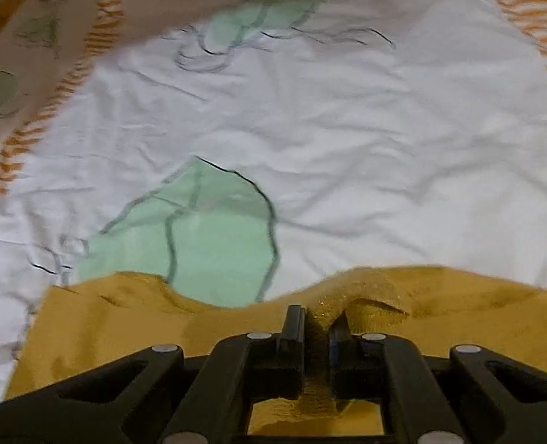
- range to the spot at pixel x=144, y=377 (cm): 7.7
- farthest of the spot at pixel x=48, y=311 and the spot at pixel x=262, y=44: spot at pixel x=262, y=44
- the spot at pixel x=411, y=237 camera distance (cm): 29.4
